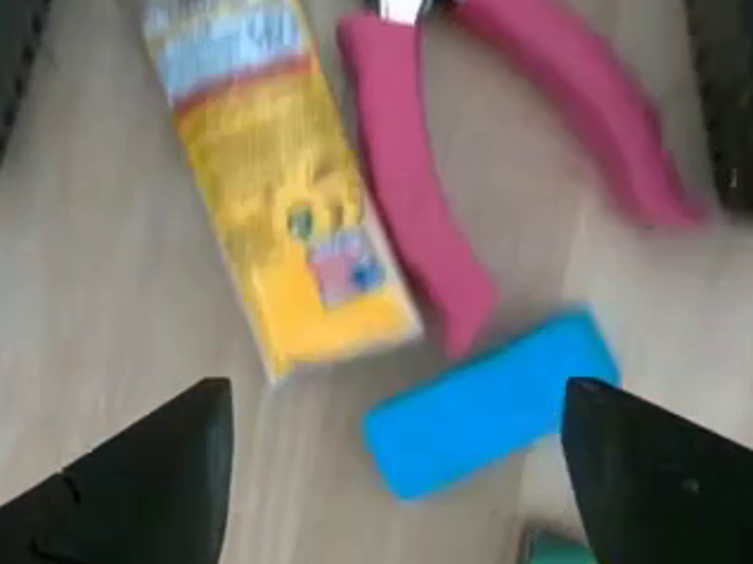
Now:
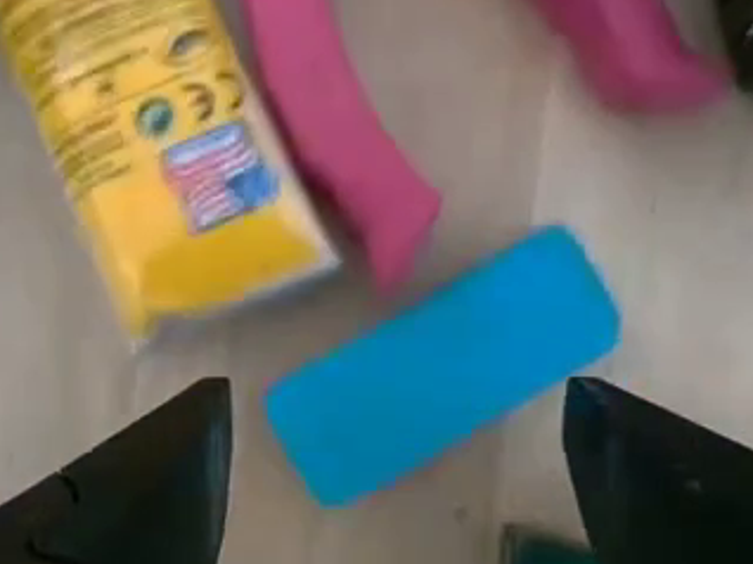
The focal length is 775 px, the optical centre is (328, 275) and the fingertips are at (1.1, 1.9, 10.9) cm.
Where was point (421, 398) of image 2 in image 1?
[475, 430]
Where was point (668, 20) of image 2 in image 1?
[672, 169]
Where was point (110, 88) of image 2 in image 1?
[269, 200]
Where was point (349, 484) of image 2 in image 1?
[418, 485]
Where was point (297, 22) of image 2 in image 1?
[405, 155]
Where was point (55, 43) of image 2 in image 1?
[230, 163]
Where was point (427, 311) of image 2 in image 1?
[484, 368]
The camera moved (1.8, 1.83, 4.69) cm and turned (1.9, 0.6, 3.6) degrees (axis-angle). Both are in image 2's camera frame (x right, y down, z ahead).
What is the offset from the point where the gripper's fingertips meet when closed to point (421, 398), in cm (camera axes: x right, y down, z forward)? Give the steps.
Same point in image 1: (475, 430)
Lens distortion: small
Without the rotation = (475, 430) rotated by (-1.9, -0.6, -3.6) degrees = (478, 447)
Parallax in x = 478 − 421 = 57 px
Pixels from centre = 478 − 328 = 150 px
Depth = (focal length × move right − pixels from centre × move ahead) ÷ parallax = (775 × 1.8 − 150 × 4.69) ÷ 57 = (1395 − 703.5) ÷ 57 = 691.5 ÷ 57 = 12.1 cm
Right of the camera = (x − centre x) × depth ÷ focal length = (421 − 328) × 12.1 ÷ 775 = 1.5 cm
Down from the camera = (y − centre y) × depth ÷ focal length = (398 − 275) × 12.1 ÷ 775 = 1.9 cm
Offset = (right, down, depth) − fingertips = (1.5, 1.9, 12.1) − (1.1, 1.9, 10.9) = (0.4, 0.0, 1.2) cm
Between the fingers? maybe
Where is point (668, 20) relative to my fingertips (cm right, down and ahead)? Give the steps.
Same point in image 1: (672, 169)
Lens distortion: small
Without the rotation = (672, 169) rotated by (-1.9, -0.6, -3.6) degrees = (654, 175)
Parallax in y = 175 − 20 = 155 px
Pixels from centre = 175 − 275 = -100 px
Depth = (focal length × move down − pixels from centre × move ahead) ÷ parallax = (775 × 1.83 − (-100) × 4.69) ÷ 155 = (1418.25 − (-469)) ÷ 155 = 1887.25 ÷ 155 = 12.2 cm
Right of the camera = (x − centre x) × depth ÷ focal length = (668 − 328) × 12.2 ÷ 775 = 5.4 cm
Down from the camera = (y − centre y) × depth ÷ focal length = (20 − 275) × 12.2 ÷ 775 = -4.0 cm
Offset = (right, down, depth) − fingertips = (5.4, -4.0, 12.2) − (1.1, 1.9, 10.9) = (4.3, -5.9, 1.3) cm
Between the fingers? no
